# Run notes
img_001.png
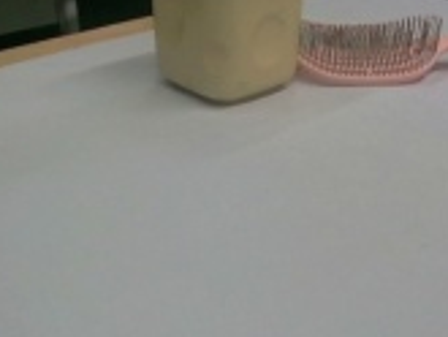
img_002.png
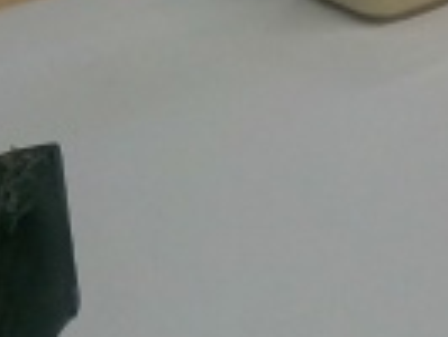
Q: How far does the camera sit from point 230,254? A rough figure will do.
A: Looks like 0.25 m.
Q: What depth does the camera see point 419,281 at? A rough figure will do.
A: Roughly 0.22 m from the viewpoint.
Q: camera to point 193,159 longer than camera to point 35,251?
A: Yes
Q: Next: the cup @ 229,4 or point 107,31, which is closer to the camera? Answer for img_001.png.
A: The cup @ 229,4 is closest.
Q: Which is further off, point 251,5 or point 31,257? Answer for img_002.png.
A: Point 251,5 is farther.
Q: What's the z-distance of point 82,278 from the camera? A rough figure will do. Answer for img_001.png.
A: 0.24 m, roughly.
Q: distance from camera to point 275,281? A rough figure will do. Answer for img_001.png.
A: It's about 0.24 m away.
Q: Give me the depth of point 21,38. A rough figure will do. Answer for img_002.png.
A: Somewhere near 0.42 m.
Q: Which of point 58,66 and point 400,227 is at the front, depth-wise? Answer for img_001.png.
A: Point 400,227, it seems.
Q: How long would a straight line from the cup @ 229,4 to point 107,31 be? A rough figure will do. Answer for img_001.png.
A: That's roughly 0.27 m.
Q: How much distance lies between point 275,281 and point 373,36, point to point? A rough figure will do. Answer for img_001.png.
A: Around 0.29 m, point to point.
